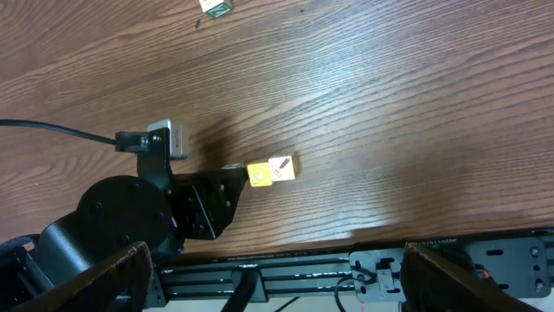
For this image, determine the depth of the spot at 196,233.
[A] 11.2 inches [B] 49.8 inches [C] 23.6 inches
[A] 11.2 inches
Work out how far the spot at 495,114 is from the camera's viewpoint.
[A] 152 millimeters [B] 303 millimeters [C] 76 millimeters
[B] 303 millimeters
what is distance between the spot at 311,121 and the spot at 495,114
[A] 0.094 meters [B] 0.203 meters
[B] 0.203 meters
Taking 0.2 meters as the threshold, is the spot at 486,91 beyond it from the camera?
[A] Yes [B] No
[A] Yes
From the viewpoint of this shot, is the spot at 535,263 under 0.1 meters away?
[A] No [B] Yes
[A] No
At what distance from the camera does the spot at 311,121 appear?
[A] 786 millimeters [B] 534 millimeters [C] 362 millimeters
[C] 362 millimeters
